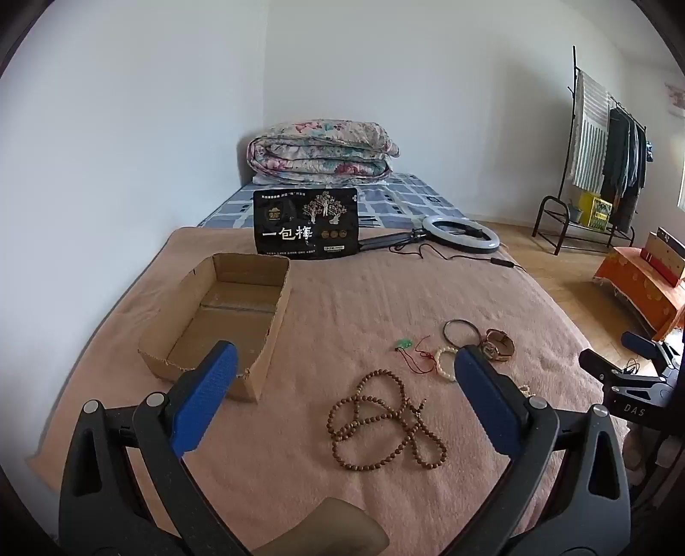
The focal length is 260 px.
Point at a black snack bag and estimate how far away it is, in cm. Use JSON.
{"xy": [303, 223], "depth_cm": 57.4}
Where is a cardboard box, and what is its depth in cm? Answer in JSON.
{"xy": [234, 298], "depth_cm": 44.2}
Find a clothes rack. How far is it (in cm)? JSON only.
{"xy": [555, 215], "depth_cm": 155.0}
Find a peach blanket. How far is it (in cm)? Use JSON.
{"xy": [262, 462], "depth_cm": 21.6}
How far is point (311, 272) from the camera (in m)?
0.543
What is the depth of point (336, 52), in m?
1.268
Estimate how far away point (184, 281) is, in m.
0.382
